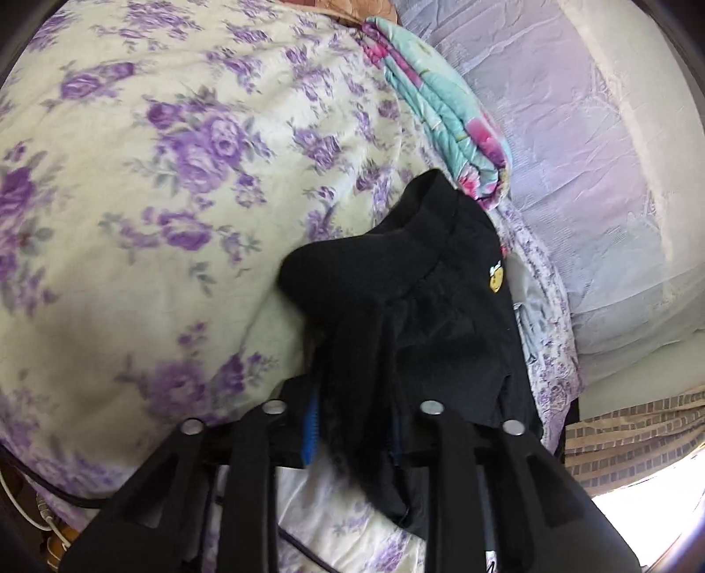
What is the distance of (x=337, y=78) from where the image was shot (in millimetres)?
227

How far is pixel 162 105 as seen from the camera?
0.08m

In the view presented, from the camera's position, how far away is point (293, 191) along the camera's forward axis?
0.440 ft

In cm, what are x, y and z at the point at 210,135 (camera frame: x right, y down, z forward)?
(-6.4, -7.1, 9.7)

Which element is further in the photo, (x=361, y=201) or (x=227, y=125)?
(x=361, y=201)

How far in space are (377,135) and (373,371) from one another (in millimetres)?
239

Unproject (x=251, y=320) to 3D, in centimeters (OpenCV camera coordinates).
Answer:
(-3.7, 1.2, 9.7)

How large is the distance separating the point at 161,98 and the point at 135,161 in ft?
0.14

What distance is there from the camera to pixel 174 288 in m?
0.08

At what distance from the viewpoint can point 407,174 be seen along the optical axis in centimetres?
27.0

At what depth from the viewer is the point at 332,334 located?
11.4 cm

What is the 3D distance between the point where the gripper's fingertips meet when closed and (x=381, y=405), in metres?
0.04

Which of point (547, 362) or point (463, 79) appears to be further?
point (547, 362)

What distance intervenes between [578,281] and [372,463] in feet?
3.29

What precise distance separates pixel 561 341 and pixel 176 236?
42.84 inches

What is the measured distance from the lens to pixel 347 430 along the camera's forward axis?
9.5cm

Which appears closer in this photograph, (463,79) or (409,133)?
(409,133)

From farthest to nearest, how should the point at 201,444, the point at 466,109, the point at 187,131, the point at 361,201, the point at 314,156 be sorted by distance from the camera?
the point at 466,109, the point at 361,201, the point at 314,156, the point at 187,131, the point at 201,444

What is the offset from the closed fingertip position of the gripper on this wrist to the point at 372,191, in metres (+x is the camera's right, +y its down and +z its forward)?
(0.018, -0.109, 0.065)

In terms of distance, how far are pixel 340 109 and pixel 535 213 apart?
2.664ft

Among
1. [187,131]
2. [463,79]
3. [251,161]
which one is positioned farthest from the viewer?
[463,79]

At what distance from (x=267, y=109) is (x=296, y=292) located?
118mm

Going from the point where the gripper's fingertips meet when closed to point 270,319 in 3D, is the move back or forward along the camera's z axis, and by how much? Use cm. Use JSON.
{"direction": "back", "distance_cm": 2.7}

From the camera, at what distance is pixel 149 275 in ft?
0.23

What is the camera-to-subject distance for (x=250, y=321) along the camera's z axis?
9.7 centimetres

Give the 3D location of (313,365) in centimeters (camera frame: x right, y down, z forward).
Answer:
(-1.4, 3.0, 10.6)

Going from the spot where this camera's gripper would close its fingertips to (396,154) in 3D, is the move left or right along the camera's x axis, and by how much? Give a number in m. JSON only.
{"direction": "right", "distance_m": 0.049}
